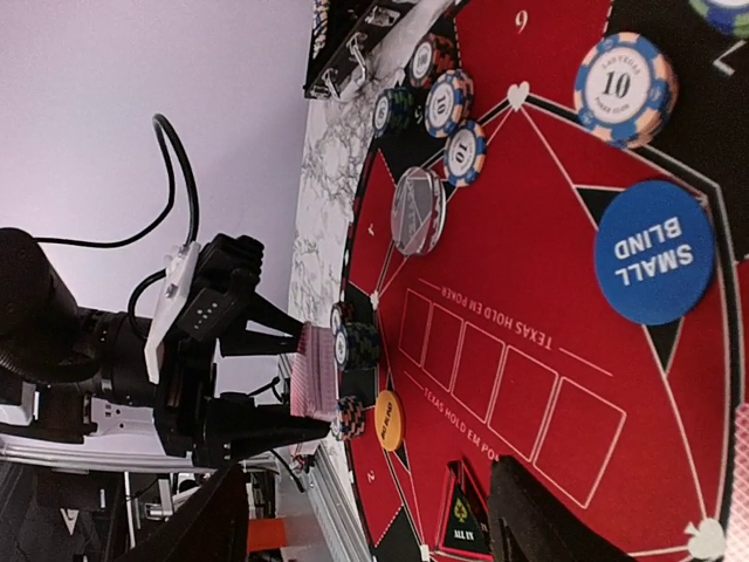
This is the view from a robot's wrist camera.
Say the move that gets the fingers lined up with the blue disc at (657, 240).
Right by 95 millimeters, up by 51 millimeters
At what distance from the camera does the blue disc at (657, 240) appear?
109 millimeters
How far must I translate sideways so my jaws align with the orange disc at (389, 410)?
Right by 18 millimeters
How far ahead of the fingertips, along the gripper's axis, is the orange disc at (389, 410)?
161 millimeters
